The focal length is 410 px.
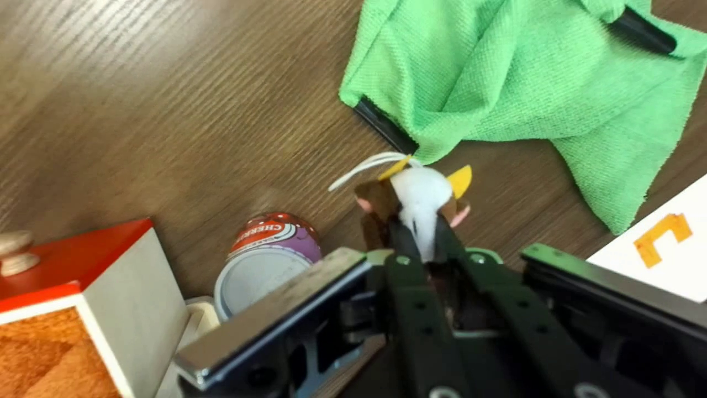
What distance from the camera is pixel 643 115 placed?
25.5cm

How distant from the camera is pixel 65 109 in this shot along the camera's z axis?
0.845ft

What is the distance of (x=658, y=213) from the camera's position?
0.31 metres

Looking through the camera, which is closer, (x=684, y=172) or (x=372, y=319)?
(x=372, y=319)

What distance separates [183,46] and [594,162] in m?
0.27

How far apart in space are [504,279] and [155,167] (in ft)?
0.80

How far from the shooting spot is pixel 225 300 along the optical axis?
0.819 feet

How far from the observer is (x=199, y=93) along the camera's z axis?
260mm

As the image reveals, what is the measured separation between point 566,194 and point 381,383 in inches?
10.48

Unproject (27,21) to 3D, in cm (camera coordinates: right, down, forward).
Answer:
(-19.2, -10.5, 23.9)

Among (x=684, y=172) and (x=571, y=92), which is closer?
(x=571, y=92)

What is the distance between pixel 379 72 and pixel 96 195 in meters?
0.21

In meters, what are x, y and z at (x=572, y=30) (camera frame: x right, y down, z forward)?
(0.124, -0.096, 0.229)

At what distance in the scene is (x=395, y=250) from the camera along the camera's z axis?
136mm

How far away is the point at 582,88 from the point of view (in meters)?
0.23

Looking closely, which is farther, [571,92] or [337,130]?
[337,130]

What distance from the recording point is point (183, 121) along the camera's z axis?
26.5 cm

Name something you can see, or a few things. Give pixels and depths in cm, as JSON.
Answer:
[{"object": "brown toy cow", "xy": [422, 191], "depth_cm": 16.7}]
